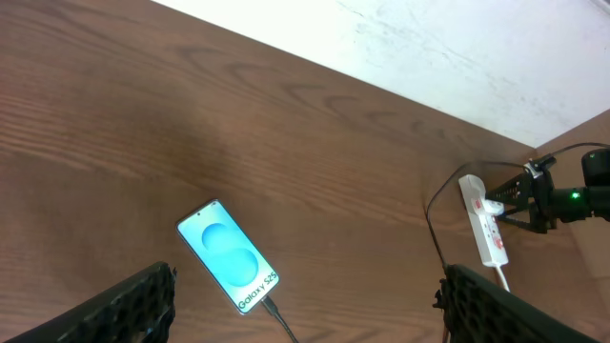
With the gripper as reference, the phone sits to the left.
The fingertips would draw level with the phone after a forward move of 24 centimeters.
